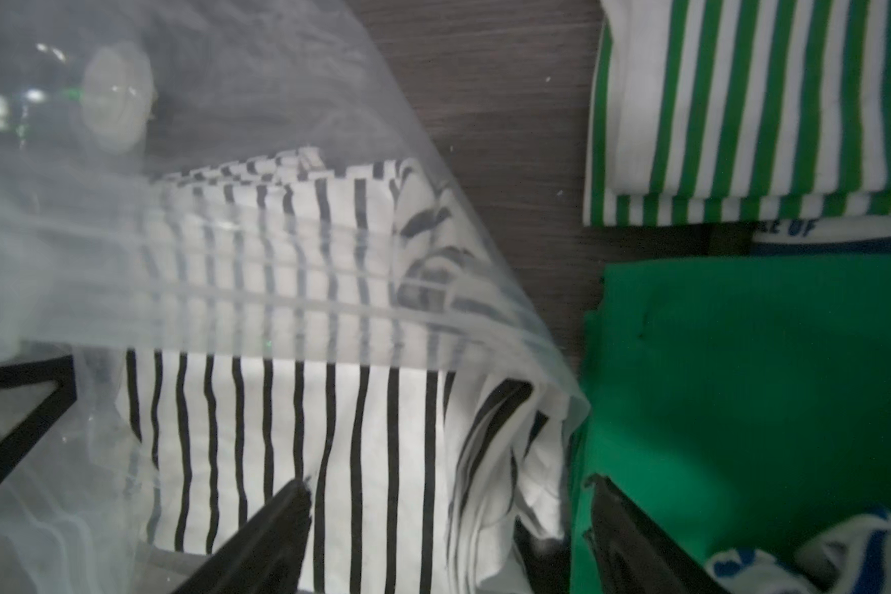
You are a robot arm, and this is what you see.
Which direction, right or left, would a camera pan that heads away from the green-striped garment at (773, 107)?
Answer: left
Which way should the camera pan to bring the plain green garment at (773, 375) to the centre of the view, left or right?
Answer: right
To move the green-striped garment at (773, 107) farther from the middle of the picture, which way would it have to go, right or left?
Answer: right
